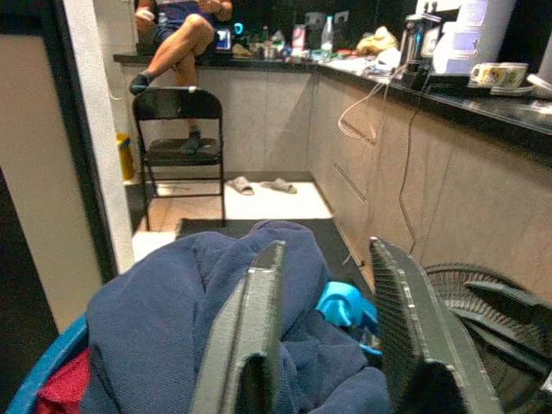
Q: Find the distance between the spot at 348,301 and the camera.
A: 32.1 centimetres
Q: The spot at 366,349 and the spot at 301,357: which one is nearer to the camera?
A: The spot at 301,357
Q: Estimate the real-world distance between the spot at 90,390 and the spot at 92,228.
A: 93.0 centimetres
Q: Guess how far the spot at 90,154 is from the lens.
A: 95.2 centimetres
Q: How far from the camera would you say the spot at 90,390 is?
A: 20.6 centimetres
